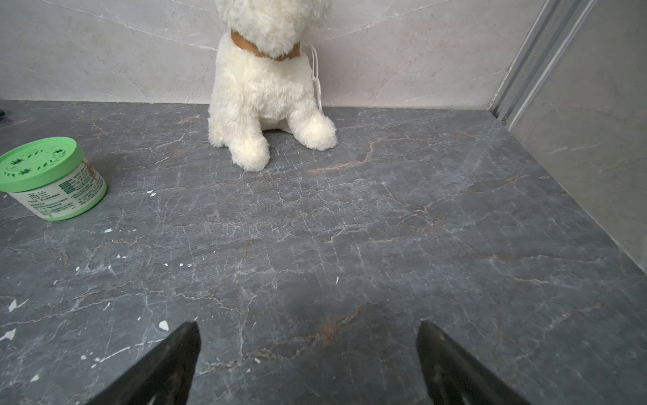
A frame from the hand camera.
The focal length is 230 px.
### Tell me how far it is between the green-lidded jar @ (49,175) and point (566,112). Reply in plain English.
They're about 58.7 centimetres apart.

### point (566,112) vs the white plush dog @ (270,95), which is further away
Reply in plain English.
Point (566,112), it's more distant.

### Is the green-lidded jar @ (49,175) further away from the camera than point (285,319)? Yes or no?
yes

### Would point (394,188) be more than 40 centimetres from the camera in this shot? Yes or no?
no

